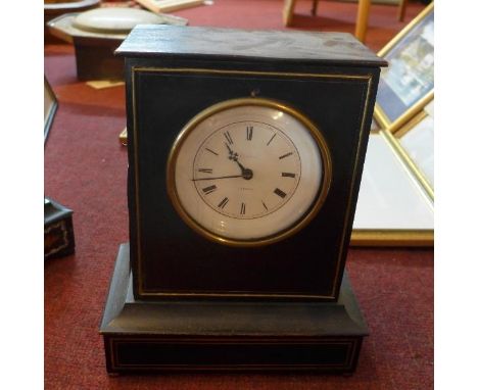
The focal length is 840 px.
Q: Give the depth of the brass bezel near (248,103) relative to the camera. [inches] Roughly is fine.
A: About 25 inches from the camera.
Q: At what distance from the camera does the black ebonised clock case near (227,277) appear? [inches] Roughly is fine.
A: 28 inches.
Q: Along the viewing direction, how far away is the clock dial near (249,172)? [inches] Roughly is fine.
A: About 26 inches.
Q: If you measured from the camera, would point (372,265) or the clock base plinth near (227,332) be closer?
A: It looks like the clock base plinth near (227,332) is nearer.
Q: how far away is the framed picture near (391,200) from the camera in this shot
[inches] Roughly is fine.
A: Looks like 39 inches.
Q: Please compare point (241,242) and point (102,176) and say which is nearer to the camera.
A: Point (241,242), by the look of it.
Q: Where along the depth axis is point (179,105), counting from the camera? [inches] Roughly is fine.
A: It's about 25 inches away.
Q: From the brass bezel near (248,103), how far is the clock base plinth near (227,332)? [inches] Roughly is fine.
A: Looks like 8 inches.
